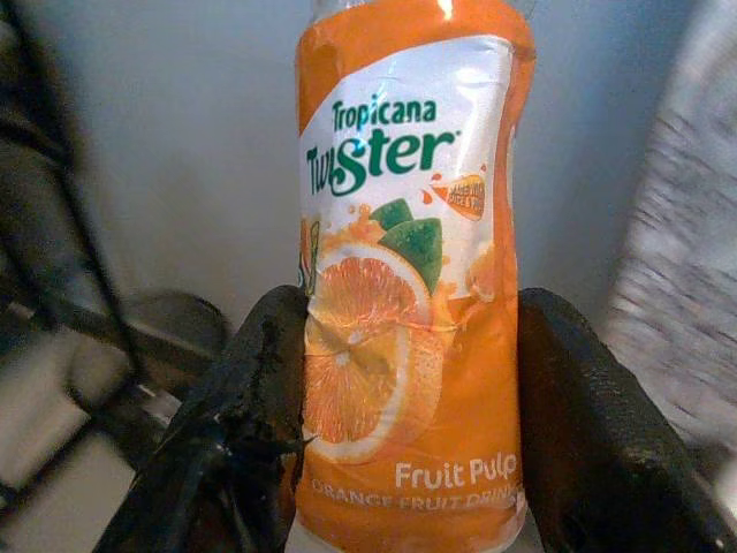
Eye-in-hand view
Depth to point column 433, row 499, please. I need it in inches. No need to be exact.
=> 3 inches
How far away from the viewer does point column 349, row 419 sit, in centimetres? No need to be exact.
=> 8 centimetres
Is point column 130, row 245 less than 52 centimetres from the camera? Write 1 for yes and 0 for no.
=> 0
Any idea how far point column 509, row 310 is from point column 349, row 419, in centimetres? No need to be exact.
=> 3 centimetres
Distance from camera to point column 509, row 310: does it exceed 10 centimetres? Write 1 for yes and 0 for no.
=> 0
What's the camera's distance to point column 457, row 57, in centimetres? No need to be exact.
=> 8 centimetres
